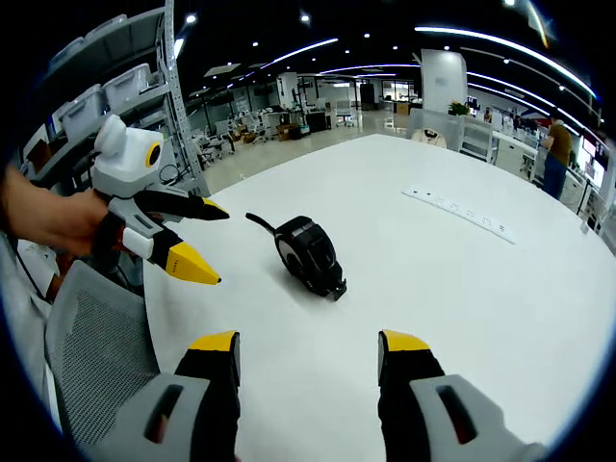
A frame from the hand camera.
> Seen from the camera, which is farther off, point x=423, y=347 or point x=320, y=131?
point x=320, y=131
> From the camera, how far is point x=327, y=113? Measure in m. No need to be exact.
4.7
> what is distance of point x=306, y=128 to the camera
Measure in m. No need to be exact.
4.3
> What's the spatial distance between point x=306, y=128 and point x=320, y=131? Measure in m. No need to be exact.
0.5
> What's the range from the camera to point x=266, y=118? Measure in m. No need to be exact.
4.4
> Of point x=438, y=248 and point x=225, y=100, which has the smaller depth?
point x=438, y=248
